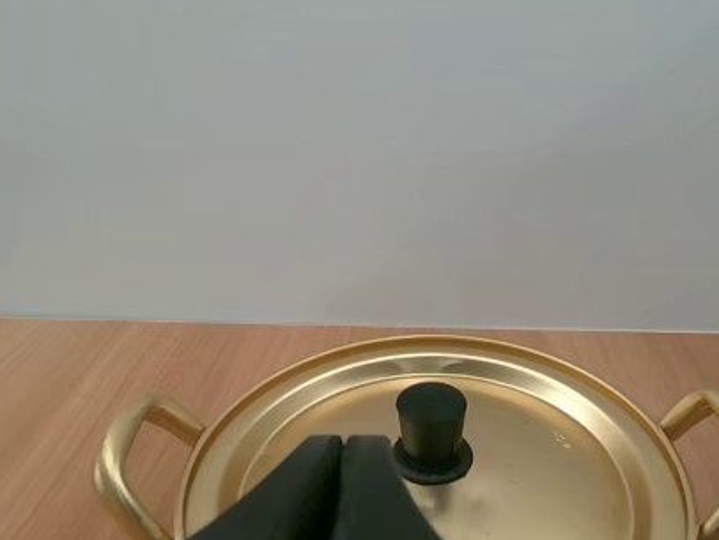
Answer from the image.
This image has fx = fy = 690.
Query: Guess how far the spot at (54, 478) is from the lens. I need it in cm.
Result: 33.7 centimeters
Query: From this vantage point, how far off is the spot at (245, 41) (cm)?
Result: 37.9 centimeters
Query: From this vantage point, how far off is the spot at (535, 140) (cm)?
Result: 38.5 centimeters
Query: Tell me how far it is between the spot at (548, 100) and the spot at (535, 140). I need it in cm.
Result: 2.4 centimeters
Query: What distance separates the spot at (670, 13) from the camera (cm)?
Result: 34.6 centimeters
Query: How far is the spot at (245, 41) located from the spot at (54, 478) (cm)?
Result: 24.1 centimeters
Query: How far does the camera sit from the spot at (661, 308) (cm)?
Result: 42.2 centimeters
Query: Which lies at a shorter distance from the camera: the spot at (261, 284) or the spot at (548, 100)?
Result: the spot at (548, 100)
